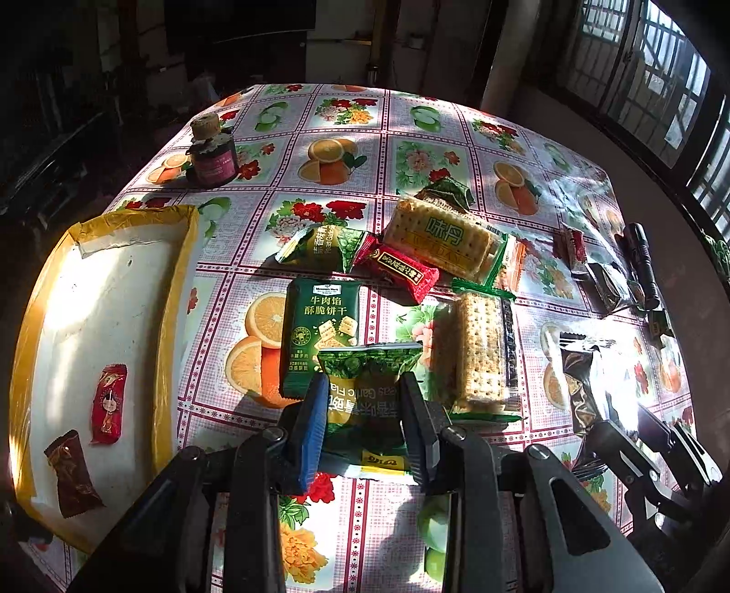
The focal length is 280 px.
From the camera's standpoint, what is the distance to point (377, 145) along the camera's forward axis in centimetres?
32.3

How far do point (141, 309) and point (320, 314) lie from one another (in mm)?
165

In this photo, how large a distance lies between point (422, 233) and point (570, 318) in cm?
18.1

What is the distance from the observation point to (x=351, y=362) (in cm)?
12.9

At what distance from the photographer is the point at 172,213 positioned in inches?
8.44

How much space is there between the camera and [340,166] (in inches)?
12.32

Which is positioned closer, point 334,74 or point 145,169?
point 145,169

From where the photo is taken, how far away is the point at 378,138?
326 millimetres

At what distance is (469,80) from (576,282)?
1980 mm

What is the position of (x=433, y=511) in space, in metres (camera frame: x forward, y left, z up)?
(0.138, -0.043, -0.128)

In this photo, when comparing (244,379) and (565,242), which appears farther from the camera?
(565,242)

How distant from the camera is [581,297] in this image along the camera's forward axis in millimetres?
251

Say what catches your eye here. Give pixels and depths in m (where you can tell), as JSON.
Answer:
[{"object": "brown candy", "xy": [73, 475]}, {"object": "dark green biscuit pack", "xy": [320, 332], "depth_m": 0.191}, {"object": "cork", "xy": [205, 127], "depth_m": 0.222}, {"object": "green garlic-pea packet", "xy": [367, 402], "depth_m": 0.119}, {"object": "red candy", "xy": [108, 404]}]

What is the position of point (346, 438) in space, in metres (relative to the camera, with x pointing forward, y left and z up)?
(0.110, 0.007, -0.056)

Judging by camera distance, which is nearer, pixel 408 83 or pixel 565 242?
pixel 565 242

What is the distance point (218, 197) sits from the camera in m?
0.28

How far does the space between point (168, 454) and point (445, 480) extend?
6.22 inches

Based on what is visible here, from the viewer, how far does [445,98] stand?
156.8cm
